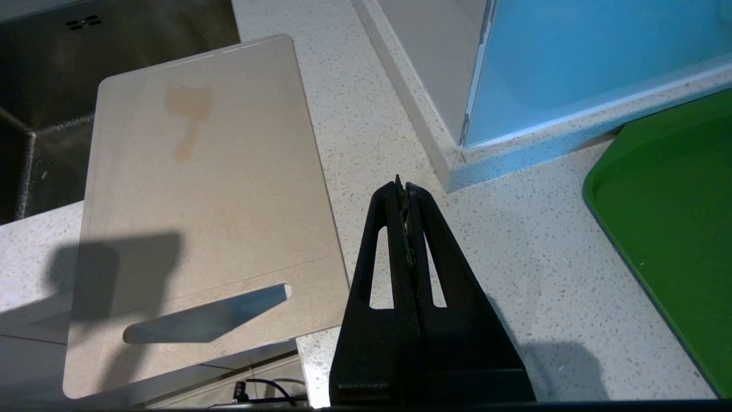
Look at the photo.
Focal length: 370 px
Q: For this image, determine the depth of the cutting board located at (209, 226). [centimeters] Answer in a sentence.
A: From the lens, the cutting board located at (209, 226) is about 36.7 cm away.
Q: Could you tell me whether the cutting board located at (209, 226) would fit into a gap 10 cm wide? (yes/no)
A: No
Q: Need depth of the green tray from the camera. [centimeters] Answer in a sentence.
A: The green tray is at a depth of 33.1 cm.
